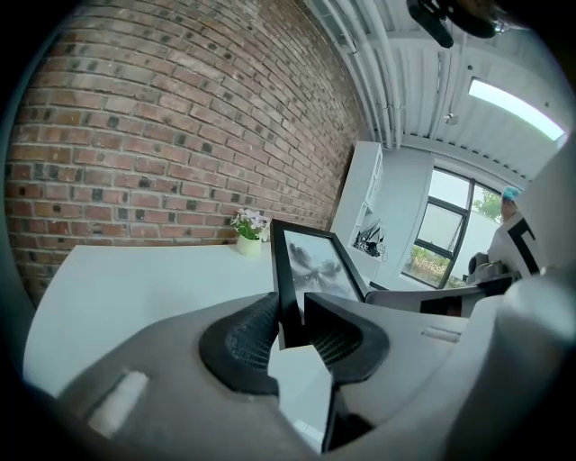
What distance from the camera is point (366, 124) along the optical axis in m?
1.481

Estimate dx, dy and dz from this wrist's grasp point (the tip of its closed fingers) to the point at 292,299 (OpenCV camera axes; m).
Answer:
(-0.005, 0.012, 0.003)

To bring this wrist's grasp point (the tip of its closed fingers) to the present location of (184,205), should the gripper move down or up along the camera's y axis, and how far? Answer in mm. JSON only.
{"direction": "up", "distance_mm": 134}

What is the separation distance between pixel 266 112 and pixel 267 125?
0.067 metres

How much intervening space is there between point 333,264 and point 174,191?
55.9 centimetres

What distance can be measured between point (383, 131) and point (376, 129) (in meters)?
0.121

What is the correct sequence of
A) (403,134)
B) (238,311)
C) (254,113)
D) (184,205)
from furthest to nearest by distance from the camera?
(403,134), (254,113), (184,205), (238,311)

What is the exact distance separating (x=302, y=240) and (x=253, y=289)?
0.308 meters

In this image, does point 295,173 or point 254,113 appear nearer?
point 254,113

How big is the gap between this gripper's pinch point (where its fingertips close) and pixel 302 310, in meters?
0.021

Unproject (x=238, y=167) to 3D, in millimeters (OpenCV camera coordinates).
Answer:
(-226, -266, 558)

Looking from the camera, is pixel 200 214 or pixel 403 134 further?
pixel 403 134

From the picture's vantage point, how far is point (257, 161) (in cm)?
61.8

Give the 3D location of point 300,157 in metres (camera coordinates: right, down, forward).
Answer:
(0.067, -0.446, 0.814)

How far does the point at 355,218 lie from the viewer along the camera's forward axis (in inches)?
49.86

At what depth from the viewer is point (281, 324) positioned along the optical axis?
0.319ft

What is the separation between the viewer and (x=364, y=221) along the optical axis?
2155 mm

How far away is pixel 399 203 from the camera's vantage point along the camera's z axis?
73.40 inches

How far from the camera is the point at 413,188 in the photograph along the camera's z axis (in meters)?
1.732

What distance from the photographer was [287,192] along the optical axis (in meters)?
0.846

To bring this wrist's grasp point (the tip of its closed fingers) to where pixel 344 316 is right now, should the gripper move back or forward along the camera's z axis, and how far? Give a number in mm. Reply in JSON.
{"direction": "back", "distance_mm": 46}

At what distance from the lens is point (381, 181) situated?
1781 mm

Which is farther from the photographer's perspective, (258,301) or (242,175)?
(242,175)

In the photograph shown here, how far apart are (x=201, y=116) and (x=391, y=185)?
258.1 cm

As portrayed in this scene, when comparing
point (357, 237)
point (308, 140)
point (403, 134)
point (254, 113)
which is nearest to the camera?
point (254, 113)

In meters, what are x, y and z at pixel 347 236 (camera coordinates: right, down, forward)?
(0.586, 0.098, 1.303)

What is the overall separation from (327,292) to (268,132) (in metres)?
0.720
